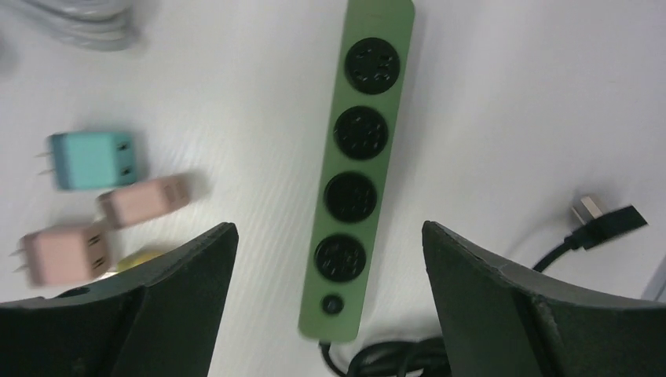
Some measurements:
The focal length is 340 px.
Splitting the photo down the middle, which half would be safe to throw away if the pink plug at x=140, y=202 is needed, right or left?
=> right
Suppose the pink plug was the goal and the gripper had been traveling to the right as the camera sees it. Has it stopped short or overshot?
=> overshot
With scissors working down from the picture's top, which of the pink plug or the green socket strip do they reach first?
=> the green socket strip
